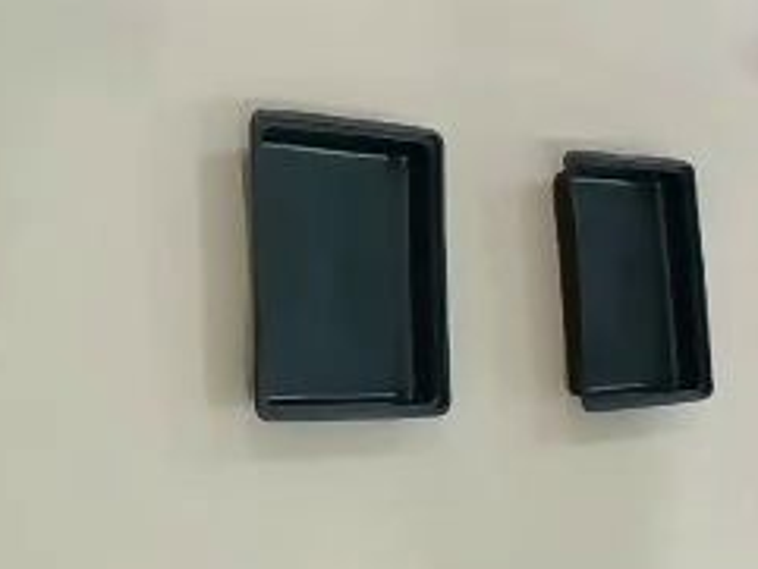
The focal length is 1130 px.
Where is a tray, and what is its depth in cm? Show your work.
Position in the image: (341, 193)
Edges: (253, 266), (442, 262)
Size in the image = √((442 − 253)² + (266 − 262)²) = 189 px
Actual size ≈ 12.6 cm
Depth = focal length × actual size / size in the image = 1130 × 12.6 / 189 = 75.3 cm
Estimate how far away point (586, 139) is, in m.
0.839
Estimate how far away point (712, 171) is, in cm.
91.2
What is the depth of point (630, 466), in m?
0.861
